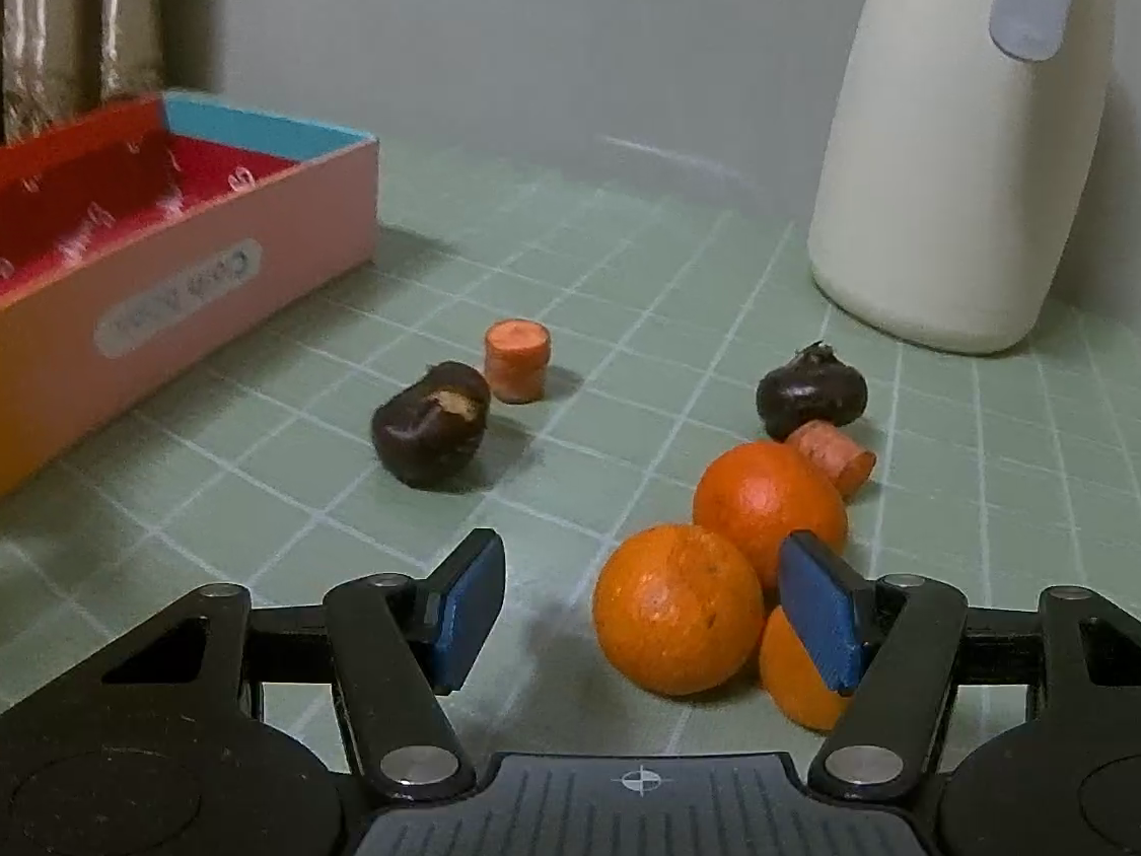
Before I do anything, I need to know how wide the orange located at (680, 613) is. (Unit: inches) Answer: About 1.5 inches, judging by the image.
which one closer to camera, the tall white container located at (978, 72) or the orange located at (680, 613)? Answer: I'd say the orange.
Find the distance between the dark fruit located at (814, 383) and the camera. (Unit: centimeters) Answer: Depth: 24.2 centimeters.
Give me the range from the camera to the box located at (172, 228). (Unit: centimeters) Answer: I'd say 21.0 centimeters.
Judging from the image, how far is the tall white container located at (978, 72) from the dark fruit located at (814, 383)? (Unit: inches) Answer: That's roughly 5.9 inches.
